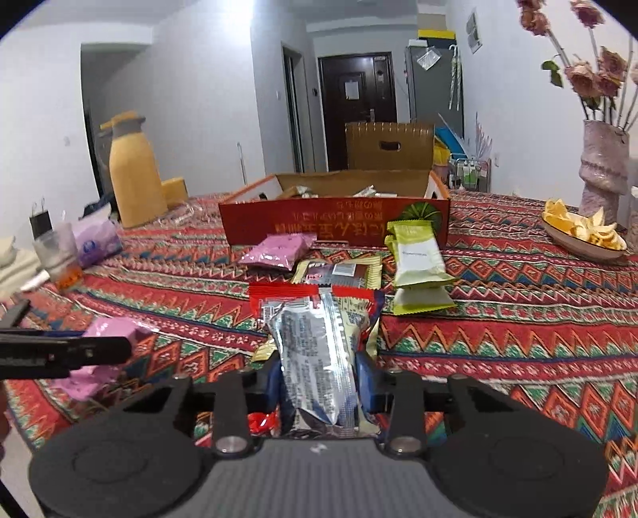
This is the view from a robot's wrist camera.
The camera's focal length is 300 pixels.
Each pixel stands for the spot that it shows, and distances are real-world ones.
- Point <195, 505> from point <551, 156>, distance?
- 134.5 cm or so.
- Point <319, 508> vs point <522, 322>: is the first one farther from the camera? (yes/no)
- No
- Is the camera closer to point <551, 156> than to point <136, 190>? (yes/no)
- No
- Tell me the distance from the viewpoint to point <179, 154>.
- About 293.3 cm from the camera.
